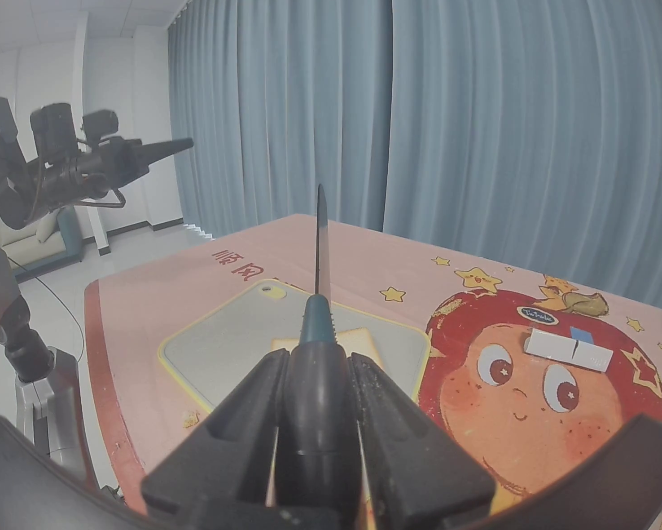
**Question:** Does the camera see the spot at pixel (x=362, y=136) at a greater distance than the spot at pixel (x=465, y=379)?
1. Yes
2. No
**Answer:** 1

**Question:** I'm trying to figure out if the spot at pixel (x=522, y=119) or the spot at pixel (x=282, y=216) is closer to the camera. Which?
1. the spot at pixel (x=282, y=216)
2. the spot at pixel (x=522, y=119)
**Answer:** 2

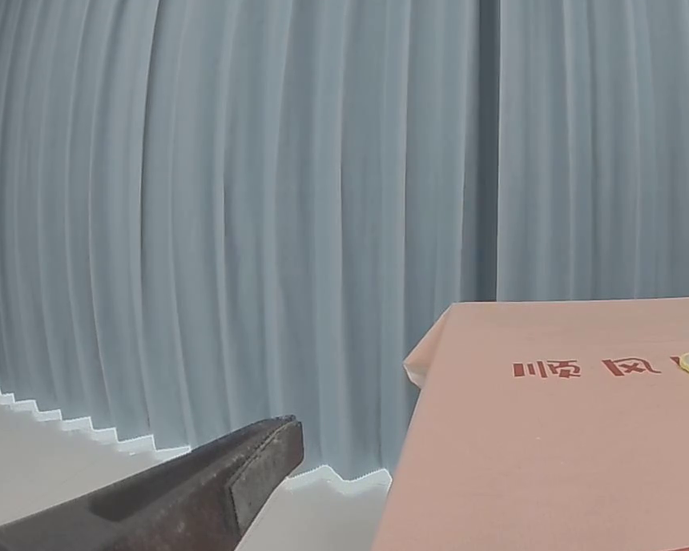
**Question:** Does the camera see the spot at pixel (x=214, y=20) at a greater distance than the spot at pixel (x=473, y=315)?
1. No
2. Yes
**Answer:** 2

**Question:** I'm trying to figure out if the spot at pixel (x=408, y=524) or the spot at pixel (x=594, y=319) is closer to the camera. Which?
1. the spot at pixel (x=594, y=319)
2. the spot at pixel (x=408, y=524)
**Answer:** 2

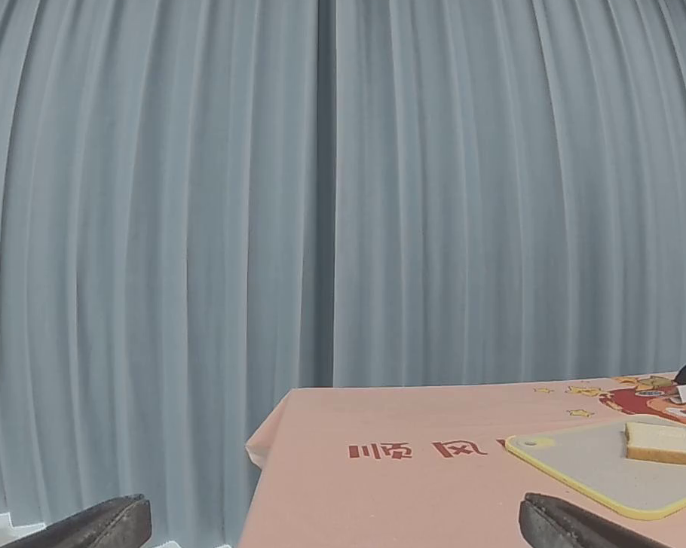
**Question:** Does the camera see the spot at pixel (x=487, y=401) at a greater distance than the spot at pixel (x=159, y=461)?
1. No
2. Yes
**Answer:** 1

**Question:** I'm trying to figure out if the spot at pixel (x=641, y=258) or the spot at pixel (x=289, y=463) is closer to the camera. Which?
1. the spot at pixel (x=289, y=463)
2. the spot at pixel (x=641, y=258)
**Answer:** 1

